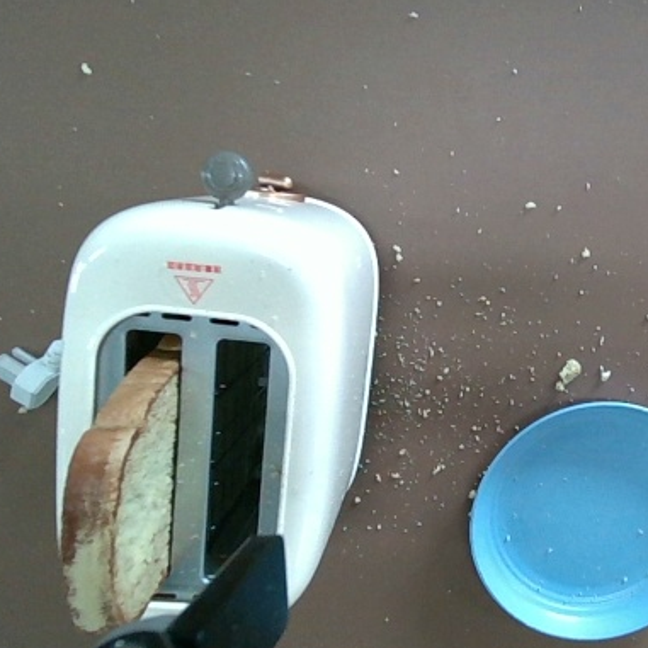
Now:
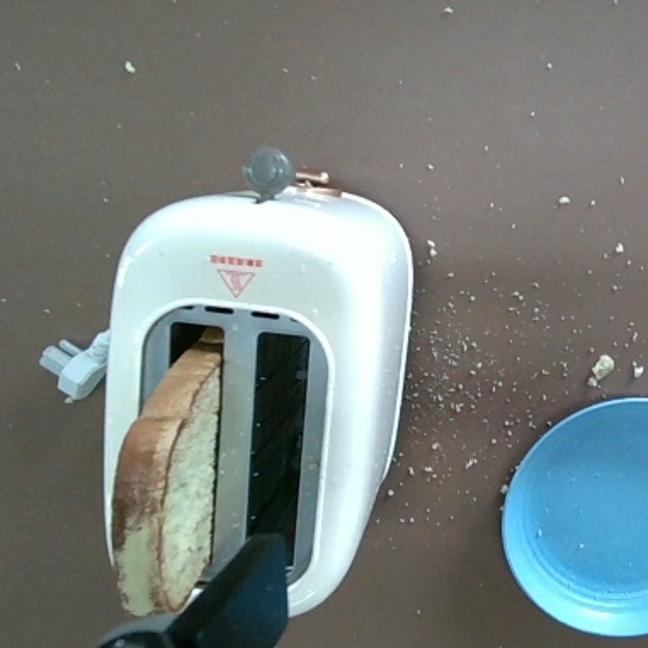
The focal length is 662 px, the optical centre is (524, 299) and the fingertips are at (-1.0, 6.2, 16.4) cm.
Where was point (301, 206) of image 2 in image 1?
[262, 211]
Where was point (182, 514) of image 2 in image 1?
[137, 525]
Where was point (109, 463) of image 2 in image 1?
[60, 475]
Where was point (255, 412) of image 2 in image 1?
[215, 420]
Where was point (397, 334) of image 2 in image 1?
[361, 339]
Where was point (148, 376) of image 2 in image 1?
[103, 385]
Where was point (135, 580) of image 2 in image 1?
[86, 595]
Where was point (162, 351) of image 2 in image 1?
[117, 359]
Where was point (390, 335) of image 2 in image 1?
[354, 341]
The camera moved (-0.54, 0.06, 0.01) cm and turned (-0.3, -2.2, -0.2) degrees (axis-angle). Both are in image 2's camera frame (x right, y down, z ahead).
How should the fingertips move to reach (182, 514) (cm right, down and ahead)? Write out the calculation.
In image 1: (137, 525)
Lens distortion: small
With the camera's turn undone = (137, 525) rotated by (0.3, 2.2, 0.2) degrees = (170, 515)
Parallax in x = 170 − 182 = -12 px
Pixels from centre = 170 − 524 = -354 px
Depth = (focal length × move right − pixels from centre × move ahead) / parallax = (662 × (-0.54) − (-354) × 0.01) / (-12) = (-357.48 − (-3.54)) / (-12) = -353.94 / (-12) = 29.5 cm
Right of the camera ≈ -15.5 cm
Down from the camera ≈ 9.6 cm
Offset = (right, down, depth) − fingertips = (-15.5, 9.6, 29.5) − (-1.0, 6.2, 16.4) = (-14.5, 3.4, 13.1) cm
Is that point where the fingertips would close? no
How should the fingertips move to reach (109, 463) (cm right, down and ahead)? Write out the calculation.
In image 1: (60, 475)
Lens distortion: small, but the shift is too small to rely on once the turn is undone
Depth ≈ 32.3 cm
Right of the camera ≈ -20.5 cm
Down from the camera ≈ 8.1 cm
Offset = (right, down, depth) − fingertips = (-20.5, 8.1, 32.3) − (-1.0, 6.2, 16.4) = (-19.5, 1.9, 15.9) cm
Is that point where the fingertips would close? no
